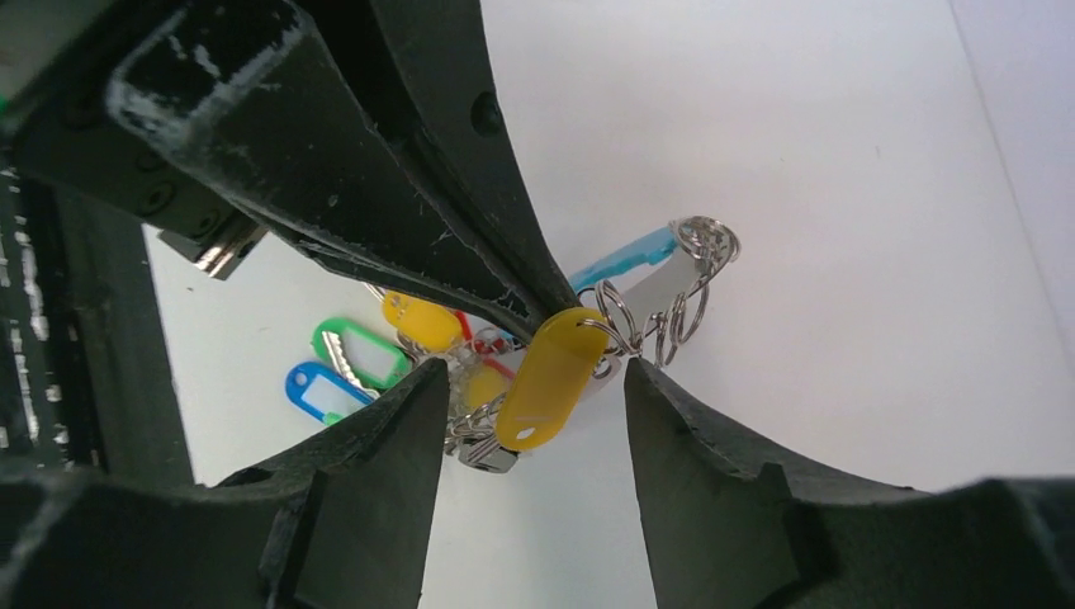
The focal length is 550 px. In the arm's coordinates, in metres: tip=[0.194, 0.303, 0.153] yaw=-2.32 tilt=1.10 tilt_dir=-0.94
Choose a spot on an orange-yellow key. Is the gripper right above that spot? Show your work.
Orange-yellow key: pixel (569, 345)
Where the gripper would land: (437, 385)
Offset right in the image: about 0.004 m
Offset up in the image: about 0.005 m
Image right, in the arm's axes = (cos(yaw), sin(yaw)) = (cos(-2.32), sin(-2.32)) = (-0.681, -0.732)
Image up, in the arm's axes = (-sin(yaw), cos(yaw)) = (0.732, -0.681)
Move = offset right * image right + offset up * image up = 0.004 * (-0.681, -0.732) + 0.005 * (0.732, -0.681) = (0.001, -0.006) m
New position = tip + move = (0.194, 0.303) + (0.001, -0.006) = (0.195, 0.297) m
Length of the move = sqrt(0.001^2 + (-0.006)^2) = 0.006 m
Lined up (within 0.02 m)? 0.006 < 0.02, so yes
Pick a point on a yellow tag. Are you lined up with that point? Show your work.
Yellow tag: pixel (420, 317)
Where the gripper would land: (437, 385)
Offset right in the image: about -0.013 m
Offset up in the image: about 0.034 m
Image right, in the arm's axes = (cos(yaw), sin(yaw)) = (cos(-2.32), sin(-2.32)) = (-0.681, -0.732)
Image up, in the arm's axes = (-sin(yaw), cos(yaw)) = (0.732, -0.681)
Move = offset right * image right + offset up * image up = -0.013 * (-0.681, -0.732) + 0.034 * (0.732, -0.681) = (0.034, -0.014) m
New position = tip + move = (0.194, 0.303) + (0.034, -0.014) = (0.228, 0.289) m
Length of the move = sqrt(0.034^2 + (-0.014)^2) = 0.037 m
Lined up (within 0.02 m)? 0.037 >= 0.02, so no
